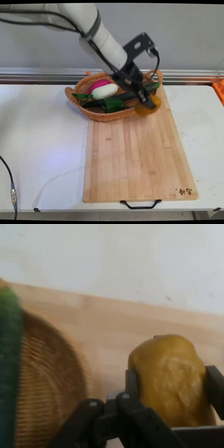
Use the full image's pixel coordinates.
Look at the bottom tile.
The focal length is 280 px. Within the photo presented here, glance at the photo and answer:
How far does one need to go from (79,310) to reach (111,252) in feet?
0.403

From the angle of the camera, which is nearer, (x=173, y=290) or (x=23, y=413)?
(x=23, y=413)

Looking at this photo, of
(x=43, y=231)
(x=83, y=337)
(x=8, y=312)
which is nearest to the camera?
(x=8, y=312)

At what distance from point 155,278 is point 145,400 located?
31.4cm

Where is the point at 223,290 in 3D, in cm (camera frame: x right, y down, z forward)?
(17.4, -7.1, 43.9)

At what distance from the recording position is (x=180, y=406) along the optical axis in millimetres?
158

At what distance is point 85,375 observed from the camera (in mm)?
295

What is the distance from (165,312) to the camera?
1.345 ft

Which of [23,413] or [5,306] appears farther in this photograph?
[23,413]

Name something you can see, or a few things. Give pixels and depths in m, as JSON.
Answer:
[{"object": "basket", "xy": [50, 378], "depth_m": 0.345}, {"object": "yellow vegetable", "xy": [172, 378], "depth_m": 0.166}]

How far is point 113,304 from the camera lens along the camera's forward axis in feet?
1.348

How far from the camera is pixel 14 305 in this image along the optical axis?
288 mm

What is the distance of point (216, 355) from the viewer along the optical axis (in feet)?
1.263

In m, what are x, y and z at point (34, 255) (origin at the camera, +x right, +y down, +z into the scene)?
(-0.122, -0.127, 0.450)

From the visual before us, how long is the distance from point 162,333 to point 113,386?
102 mm

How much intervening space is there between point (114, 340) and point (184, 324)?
0.337 ft

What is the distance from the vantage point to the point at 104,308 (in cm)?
40.8

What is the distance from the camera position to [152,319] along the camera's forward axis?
0.402 m
